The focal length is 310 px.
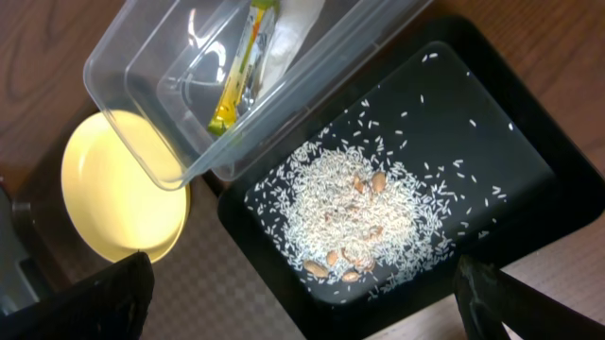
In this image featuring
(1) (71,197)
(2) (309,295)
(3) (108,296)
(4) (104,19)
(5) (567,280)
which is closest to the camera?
(3) (108,296)

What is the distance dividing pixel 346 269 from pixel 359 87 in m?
0.179

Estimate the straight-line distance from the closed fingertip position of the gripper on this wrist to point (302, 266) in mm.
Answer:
239

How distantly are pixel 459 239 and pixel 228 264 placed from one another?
0.794 ft

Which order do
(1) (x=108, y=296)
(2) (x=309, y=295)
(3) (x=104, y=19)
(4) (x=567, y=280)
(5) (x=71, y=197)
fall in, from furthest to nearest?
(5) (x=71, y=197), (3) (x=104, y=19), (2) (x=309, y=295), (4) (x=567, y=280), (1) (x=108, y=296)

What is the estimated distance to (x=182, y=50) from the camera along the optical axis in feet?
1.027

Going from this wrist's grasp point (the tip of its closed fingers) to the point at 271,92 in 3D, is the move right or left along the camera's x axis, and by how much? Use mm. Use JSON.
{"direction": "left", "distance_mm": 19}

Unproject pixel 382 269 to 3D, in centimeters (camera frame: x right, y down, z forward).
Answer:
(8.1, 9.9, 29.9)

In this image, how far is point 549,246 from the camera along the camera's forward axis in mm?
255

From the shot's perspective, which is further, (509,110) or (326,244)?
(326,244)

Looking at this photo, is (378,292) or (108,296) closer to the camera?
(108,296)

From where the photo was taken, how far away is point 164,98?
1.086 ft

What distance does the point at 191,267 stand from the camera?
1.197 feet

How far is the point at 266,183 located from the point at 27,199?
36.9 centimetres

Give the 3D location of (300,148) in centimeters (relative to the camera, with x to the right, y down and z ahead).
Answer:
(0.0, -2.0, 30.7)

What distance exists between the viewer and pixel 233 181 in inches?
13.00

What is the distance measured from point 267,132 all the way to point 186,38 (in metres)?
0.123

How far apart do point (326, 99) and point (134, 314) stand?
0.804 feet

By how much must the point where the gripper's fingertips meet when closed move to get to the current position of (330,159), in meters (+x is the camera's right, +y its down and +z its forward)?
(0.030, -0.044, 0.204)

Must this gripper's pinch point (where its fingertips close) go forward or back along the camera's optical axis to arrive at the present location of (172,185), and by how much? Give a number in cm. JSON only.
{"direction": "forward", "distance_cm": 14.1}

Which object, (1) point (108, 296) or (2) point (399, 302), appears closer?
(1) point (108, 296)

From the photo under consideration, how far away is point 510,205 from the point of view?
259mm

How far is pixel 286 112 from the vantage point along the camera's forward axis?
0.291 meters

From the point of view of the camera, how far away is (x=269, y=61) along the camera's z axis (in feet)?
0.906

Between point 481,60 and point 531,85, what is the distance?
4.3cm

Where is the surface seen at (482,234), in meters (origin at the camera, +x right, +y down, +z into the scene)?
(0.161, 0.058, 0.268)

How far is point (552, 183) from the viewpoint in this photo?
0.814 feet
